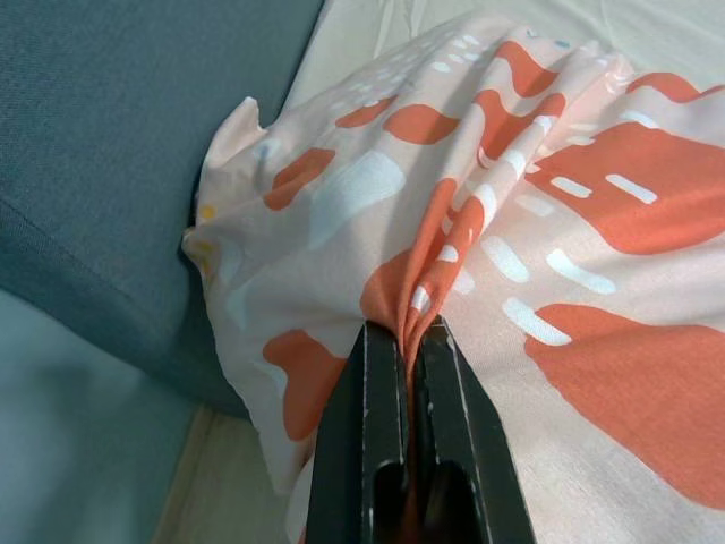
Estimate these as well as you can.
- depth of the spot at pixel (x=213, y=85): 34.5 centimeters
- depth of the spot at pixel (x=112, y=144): 26.0 centimeters
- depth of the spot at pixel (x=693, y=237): 14.2 centimeters
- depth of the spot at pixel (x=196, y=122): 33.2 centimeters
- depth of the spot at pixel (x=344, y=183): 14.0 centimeters
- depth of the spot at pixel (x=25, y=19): 19.9 centimeters
